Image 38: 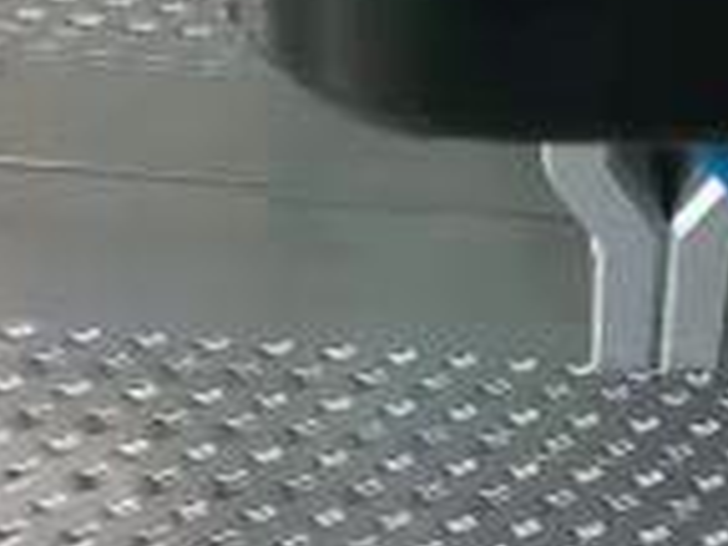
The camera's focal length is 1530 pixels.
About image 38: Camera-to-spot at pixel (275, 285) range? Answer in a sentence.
The spot at pixel (275, 285) appears at a camera distance of 51.8 cm.
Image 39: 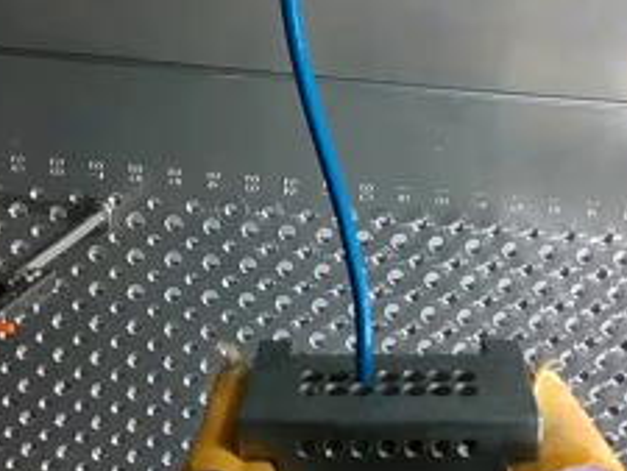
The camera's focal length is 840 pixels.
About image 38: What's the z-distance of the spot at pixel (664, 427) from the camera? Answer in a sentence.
The distance from the camera to the spot at pixel (664, 427) is 49.0 cm.
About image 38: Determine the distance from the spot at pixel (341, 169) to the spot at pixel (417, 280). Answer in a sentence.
Going straight from the spot at pixel (341, 169) to the spot at pixel (417, 280) covers 5.4 cm.
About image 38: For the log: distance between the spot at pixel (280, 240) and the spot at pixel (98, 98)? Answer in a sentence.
A string stretched from the spot at pixel (280, 240) to the spot at pixel (98, 98) would measure 9.1 cm.
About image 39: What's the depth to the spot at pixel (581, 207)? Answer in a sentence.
The distance from the camera to the spot at pixel (581, 207) is 43.5 cm.
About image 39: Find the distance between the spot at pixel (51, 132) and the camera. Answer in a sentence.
The scene depth at the spot at pixel (51, 132) is 44.3 cm.
